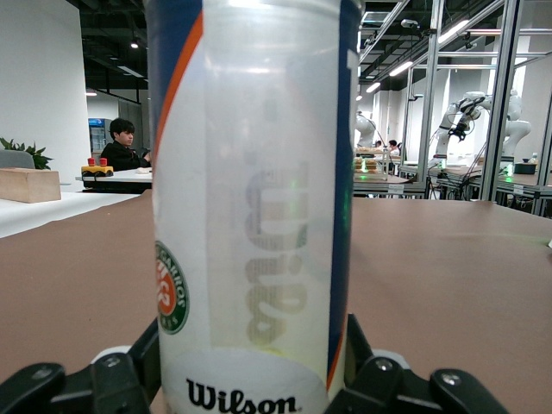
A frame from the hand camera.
Prompt: Compute the depth of point <529, 398> in camera coordinates. Report lengths in cm.
Response: 23.2

Prompt: Which of these is closer to the viewer: point <111, 259> or point <56, 319>?
Response: point <56, 319>

Prompt: Estimate how far from the lens point <157, 344> is. Report lengths in cm.
Response: 12.9

Prompt: What's the straight distance from point <503, 109> over to point <157, 344>? Report lengths in cm.
Response: 130.5

Prompt: What depth would a depth sensor at the camera report for point <251, 109>? Report lengths in cm.
Response: 9.1

Prompt: Ranking point <503, 109> and point <246, 327> by distance from the camera, which comes out farther?
Response: point <503, 109>

